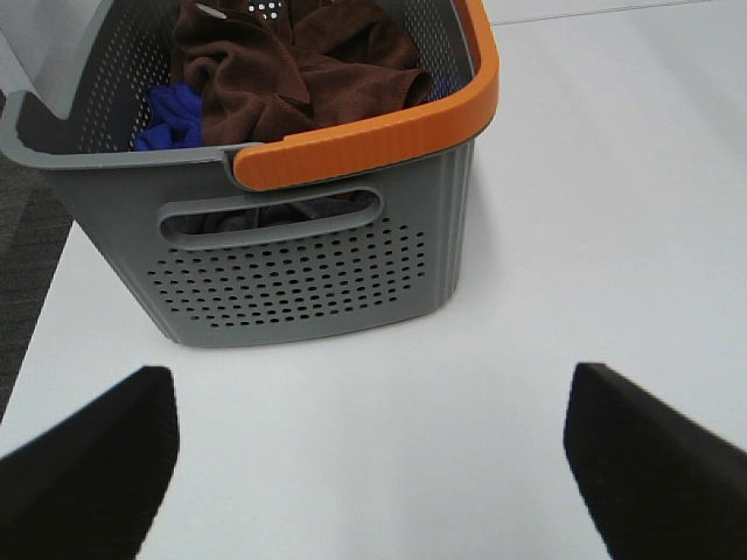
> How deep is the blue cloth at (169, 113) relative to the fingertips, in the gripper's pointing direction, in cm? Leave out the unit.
38.8
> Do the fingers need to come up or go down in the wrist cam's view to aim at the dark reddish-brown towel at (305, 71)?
up
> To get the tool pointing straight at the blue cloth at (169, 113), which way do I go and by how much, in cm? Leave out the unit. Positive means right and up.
(-16.1, 1.1)
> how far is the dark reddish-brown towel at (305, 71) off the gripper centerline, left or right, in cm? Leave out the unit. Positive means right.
-4.9
